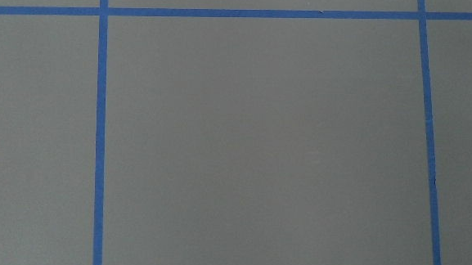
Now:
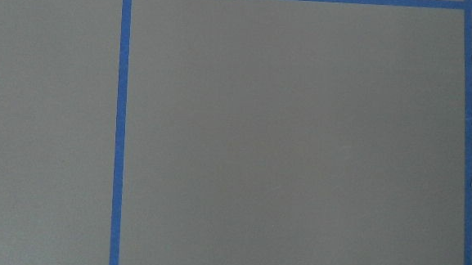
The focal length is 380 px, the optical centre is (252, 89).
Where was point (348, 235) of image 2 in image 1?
[320, 237]
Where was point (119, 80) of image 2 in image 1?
[98, 99]
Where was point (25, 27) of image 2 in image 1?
[8, 53]
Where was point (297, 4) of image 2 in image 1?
[262, 21]
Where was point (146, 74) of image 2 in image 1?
[122, 92]
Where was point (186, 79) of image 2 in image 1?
[160, 95]
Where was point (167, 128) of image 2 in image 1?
[144, 142]
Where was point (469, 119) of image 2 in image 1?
[429, 120]
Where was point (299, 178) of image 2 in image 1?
[272, 184]
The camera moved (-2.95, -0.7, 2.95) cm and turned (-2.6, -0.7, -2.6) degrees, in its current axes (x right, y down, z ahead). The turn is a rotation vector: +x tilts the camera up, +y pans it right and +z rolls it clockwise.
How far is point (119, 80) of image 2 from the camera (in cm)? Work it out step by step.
Match in image 1: (98, 99)
Lens distortion: small
Without the rotation = (98, 99) rotated by (2.6, 0.7, 2.6) degrees = (103, 75)
Disparity in x = 103 - 119 = -16 px
Pixels from centre = 103 - 252 = -149 px
Depth = (focal length * move right - pixels from centre * move ahead) / disparity = (380 * (-2.95) - (-149) * 2.95) / (-16) = (-1121 - (-439.55)) / (-16) = -681.45 / (-16) = 42.6 cm
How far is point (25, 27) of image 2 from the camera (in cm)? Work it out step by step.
Match in image 1: (8, 53)
Lens distortion: small
Without the rotation = (8, 53) rotated by (2.6, 0.7, 2.6) degrees = (15, 25)
Disparity in x = 15 - 25 = -10 px
Pixels from centre = 15 - 252 = -237 px
Depth = (focal length * move right - pixels from centre * move ahead) / disparity = (380 * (-2.95) - (-237) * 2.95) / (-10) = (-1121 - (-699.15)) / (-10) = -421.85 / (-10) = 42.2 cm
